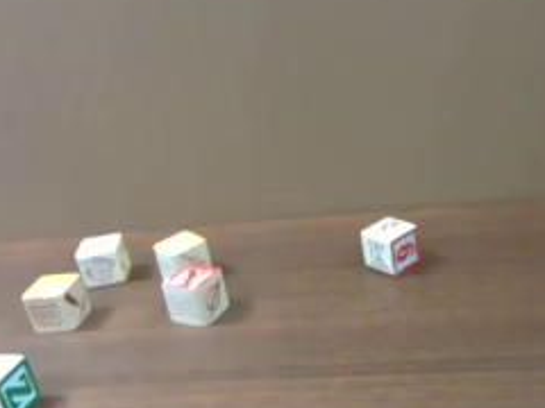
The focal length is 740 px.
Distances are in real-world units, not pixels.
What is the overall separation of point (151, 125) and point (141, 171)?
44 mm

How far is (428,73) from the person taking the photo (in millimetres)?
584

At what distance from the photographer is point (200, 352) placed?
48.3cm

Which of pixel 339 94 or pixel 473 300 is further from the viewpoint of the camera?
pixel 339 94

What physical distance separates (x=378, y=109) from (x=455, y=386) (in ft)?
0.908

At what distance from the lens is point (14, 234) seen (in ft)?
2.405

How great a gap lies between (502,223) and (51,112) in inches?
15.44

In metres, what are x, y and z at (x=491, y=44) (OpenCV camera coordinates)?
(0.172, -0.127, 0.563)

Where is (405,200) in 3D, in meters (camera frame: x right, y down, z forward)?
(0.116, -0.003, 0.631)

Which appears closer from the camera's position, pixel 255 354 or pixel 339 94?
pixel 255 354

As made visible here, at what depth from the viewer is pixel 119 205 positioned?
696mm

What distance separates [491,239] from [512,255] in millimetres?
32

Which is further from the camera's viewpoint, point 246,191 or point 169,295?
point 246,191

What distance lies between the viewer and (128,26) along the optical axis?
2.057 feet

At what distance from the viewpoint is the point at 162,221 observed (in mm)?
693

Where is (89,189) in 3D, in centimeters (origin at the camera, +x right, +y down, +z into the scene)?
(-15.6, -1.2, 69.6)

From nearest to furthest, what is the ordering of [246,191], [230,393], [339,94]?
[230,393] < [339,94] < [246,191]

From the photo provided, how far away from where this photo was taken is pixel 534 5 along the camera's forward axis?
54.4cm

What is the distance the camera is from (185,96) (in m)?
0.640

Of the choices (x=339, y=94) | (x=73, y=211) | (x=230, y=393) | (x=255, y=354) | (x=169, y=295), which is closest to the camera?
(x=230, y=393)

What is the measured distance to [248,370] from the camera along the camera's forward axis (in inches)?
17.83

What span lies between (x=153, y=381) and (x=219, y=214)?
0.236 m

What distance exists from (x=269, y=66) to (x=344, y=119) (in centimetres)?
7.3
